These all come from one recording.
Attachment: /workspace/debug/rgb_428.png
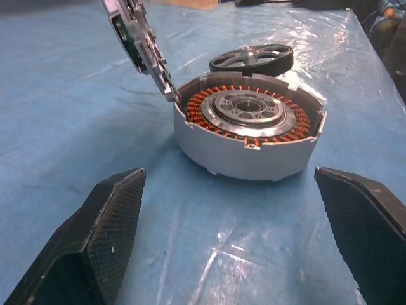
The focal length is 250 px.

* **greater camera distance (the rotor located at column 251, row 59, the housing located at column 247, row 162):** the rotor
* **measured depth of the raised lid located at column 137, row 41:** 10.0 cm
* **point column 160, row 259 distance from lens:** 10.8 cm
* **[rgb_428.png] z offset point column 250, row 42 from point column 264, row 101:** 22.6 cm
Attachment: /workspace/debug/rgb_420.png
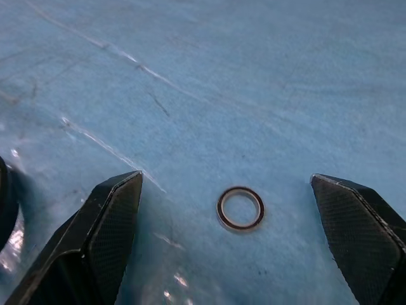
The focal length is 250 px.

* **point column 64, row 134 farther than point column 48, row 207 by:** 2.7 cm
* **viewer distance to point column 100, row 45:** 18.5 cm
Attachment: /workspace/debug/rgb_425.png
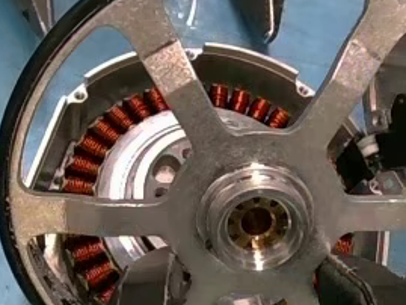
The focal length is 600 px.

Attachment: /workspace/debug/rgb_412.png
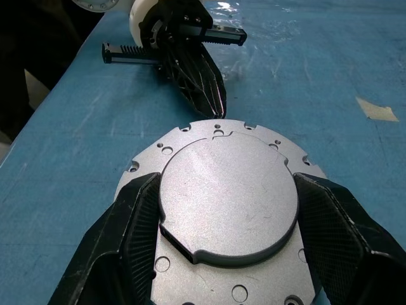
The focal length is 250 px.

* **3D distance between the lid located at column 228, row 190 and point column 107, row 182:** 9.3 cm
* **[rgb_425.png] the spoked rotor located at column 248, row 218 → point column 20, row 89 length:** 4.2 cm
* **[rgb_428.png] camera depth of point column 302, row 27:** 50.8 cm
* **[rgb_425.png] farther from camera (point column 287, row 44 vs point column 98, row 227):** point column 287, row 44
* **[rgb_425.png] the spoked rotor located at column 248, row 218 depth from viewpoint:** 9.9 cm
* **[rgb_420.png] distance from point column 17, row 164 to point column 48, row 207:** 3.1 cm
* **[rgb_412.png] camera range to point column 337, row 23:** 33.1 cm
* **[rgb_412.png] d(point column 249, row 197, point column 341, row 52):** 26.9 cm
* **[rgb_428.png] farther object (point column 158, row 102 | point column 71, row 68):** point column 71, row 68
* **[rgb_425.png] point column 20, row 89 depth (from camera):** 9.5 cm
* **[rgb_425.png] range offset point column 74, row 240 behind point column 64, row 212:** 2.3 cm
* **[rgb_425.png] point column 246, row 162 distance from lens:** 9.7 cm
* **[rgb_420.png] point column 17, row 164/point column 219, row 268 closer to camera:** point column 219, row 268
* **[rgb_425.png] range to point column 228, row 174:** 9.6 cm
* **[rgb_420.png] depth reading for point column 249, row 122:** 14.2 cm
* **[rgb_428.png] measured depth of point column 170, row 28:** 42.0 cm
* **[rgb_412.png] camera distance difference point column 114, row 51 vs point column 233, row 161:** 8.4 cm
